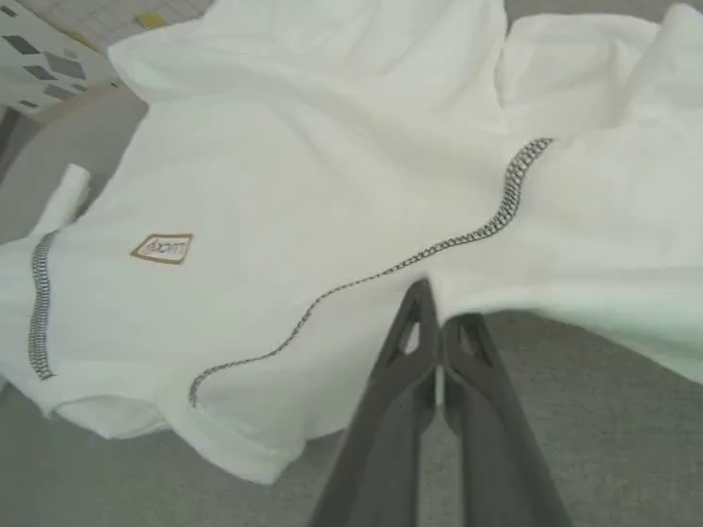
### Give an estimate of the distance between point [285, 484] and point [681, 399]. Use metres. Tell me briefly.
The 3D distance between point [285, 484] and point [681, 399] comes to 0.167 m.

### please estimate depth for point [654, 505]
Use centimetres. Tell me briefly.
The camera sees point [654, 505] at a depth of 13.8 cm.

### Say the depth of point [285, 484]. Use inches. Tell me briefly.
The distance from the camera to point [285, 484] is 8.6 in.

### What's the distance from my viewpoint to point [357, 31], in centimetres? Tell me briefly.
The z-distance from the camera to point [357, 31] is 28.5 cm.

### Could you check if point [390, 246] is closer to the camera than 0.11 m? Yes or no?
No

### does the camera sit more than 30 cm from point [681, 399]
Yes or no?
No

